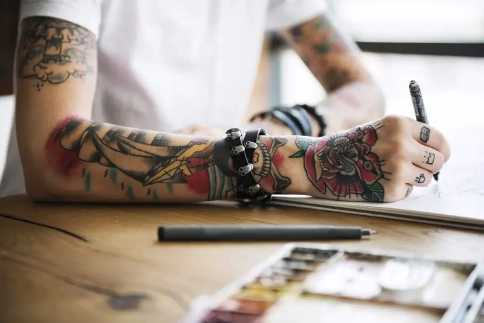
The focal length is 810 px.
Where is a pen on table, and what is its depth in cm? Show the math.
Position in the image: (260, 232)
Opposite edges: (158, 234), (375, 232)
Apparent size = sqrt((375 - 158)**2 + (234 - 232)**2) = 217 px
Physical size ~ 13.2 cm
Distance = focal length * physical size / apparent size = 810 * 13.2 / 217 = 49.3 cm
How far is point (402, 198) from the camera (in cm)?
56.8
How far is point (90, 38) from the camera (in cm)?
66.9
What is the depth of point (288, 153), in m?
0.59
